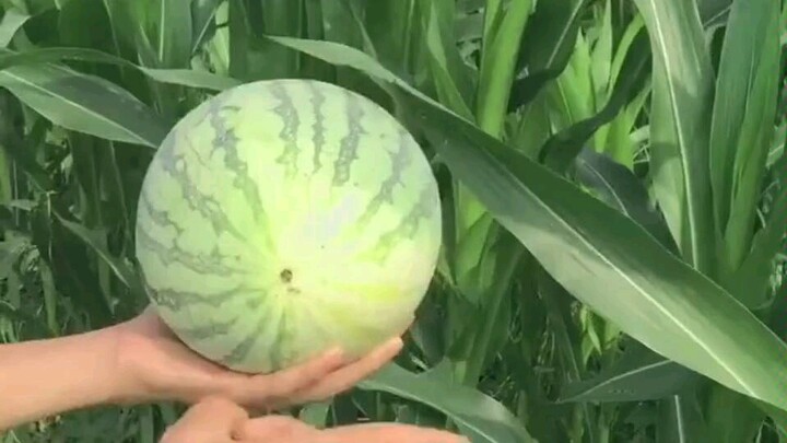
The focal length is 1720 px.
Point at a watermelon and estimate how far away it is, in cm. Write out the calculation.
Pixel: (286, 225)
Opposite edges: (138, 263), (437, 188)
Apparent size = √((437 - 138)² + (263 - 188)²) = 308 px
Real size ≈ 19.5 cm
Depth = focal length · real size / apparent size = 1720 · 19.5 / 308 = 108.9 cm
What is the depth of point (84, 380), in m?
1.221
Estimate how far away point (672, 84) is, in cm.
131.2
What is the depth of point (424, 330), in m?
1.498
